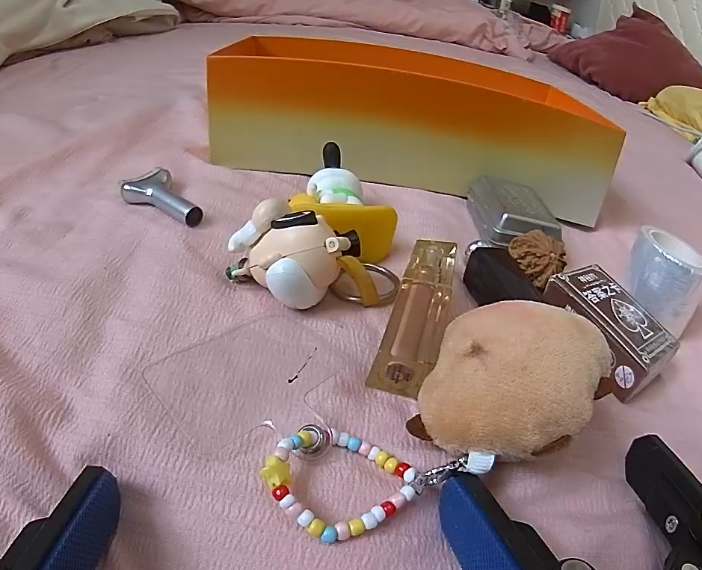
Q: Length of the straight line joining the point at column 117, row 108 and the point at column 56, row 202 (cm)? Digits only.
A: 18.7
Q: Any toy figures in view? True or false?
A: true
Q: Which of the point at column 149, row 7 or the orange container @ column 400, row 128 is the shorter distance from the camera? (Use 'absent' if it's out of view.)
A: orange container @ column 400, row 128
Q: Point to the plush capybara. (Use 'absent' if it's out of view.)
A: column 512, row 384
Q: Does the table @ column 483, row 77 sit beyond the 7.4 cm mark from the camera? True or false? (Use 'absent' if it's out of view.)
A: absent
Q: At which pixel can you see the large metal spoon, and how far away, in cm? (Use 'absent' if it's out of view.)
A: absent
